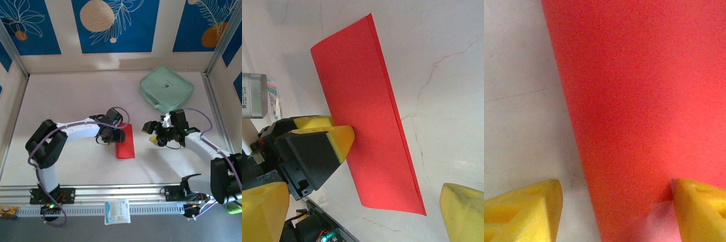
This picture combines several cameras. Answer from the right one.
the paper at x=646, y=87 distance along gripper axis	2.4 cm
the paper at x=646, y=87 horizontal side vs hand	right
